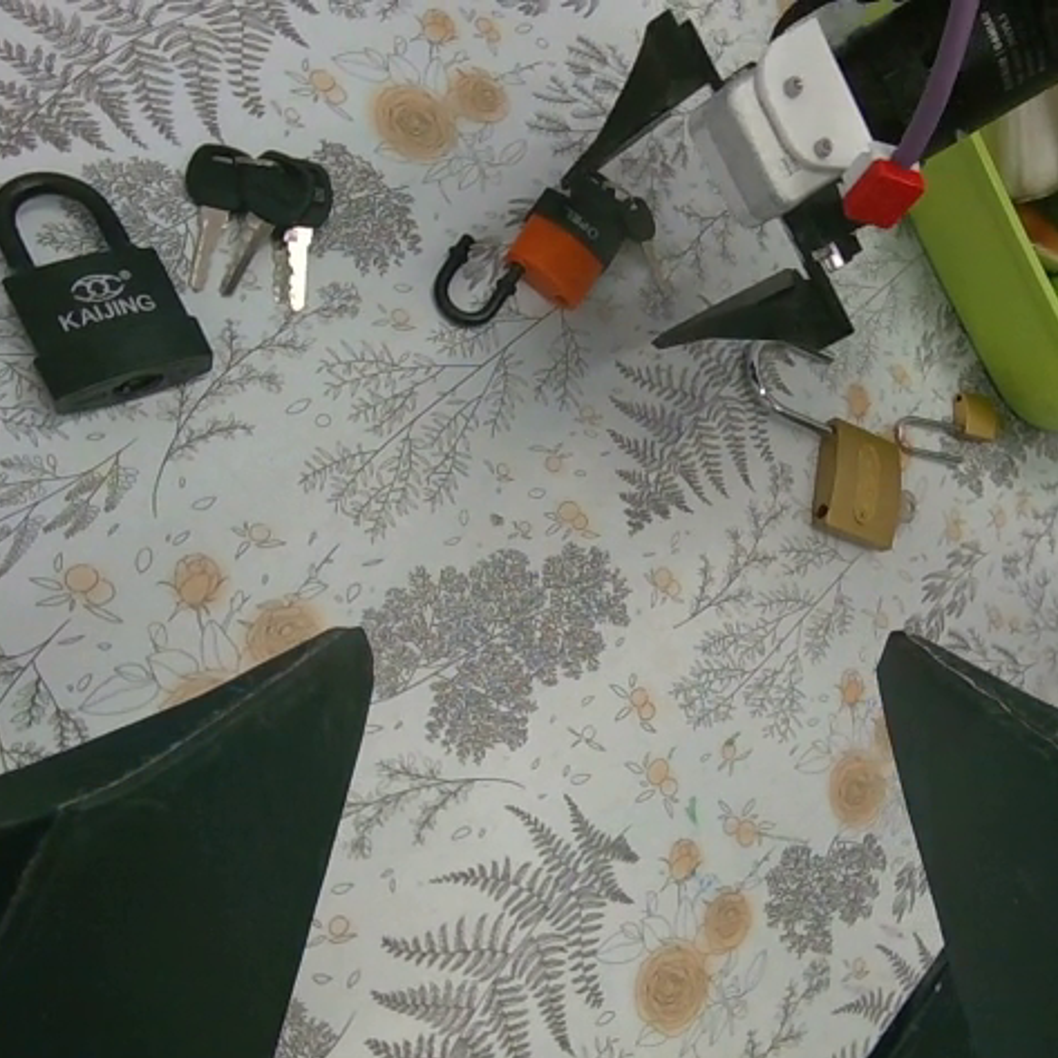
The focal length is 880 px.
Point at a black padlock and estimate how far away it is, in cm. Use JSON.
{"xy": [110, 329], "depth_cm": 31.3}
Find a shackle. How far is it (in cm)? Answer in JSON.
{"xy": [32, 184], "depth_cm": 32.4}
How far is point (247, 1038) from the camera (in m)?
0.104
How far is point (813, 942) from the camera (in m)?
0.451
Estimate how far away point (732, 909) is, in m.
0.431
